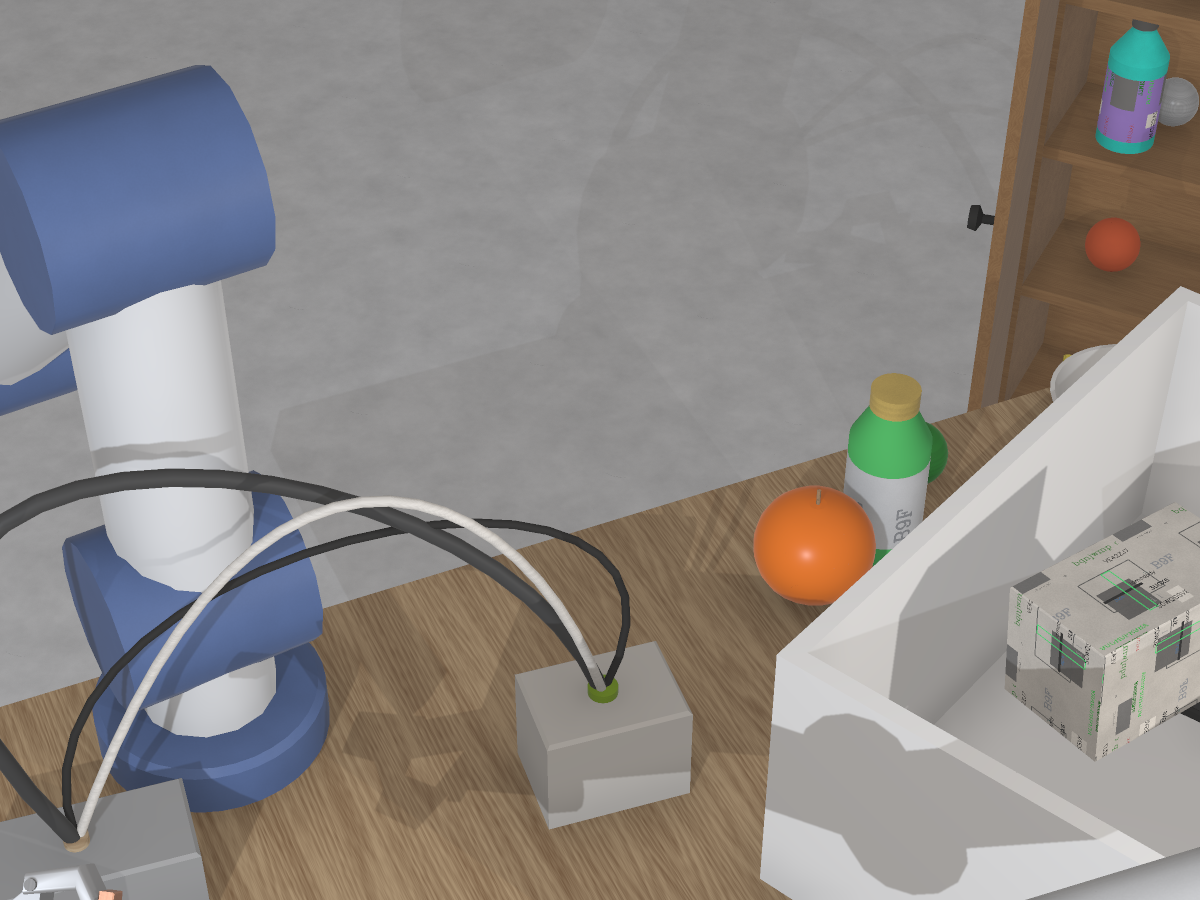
Along the camera's viewing axis, the bottle seen at [890, 460] is 1.28 m out.
Of point [468, 279] and the box seen at [1111, 634], the one in front from the camera's view is the box seen at [1111, 634].
Seen from the camera, point [437, 171] lies further off than point [750, 631] by about 1.95 m.
Point [970, 481] lies at roughly 1.14 m from the camera.
The camera sees point [758, 711] at a depth of 1.24 m.
Of point [551, 141] and point [201, 650], the more remote from the camera is point [551, 141].
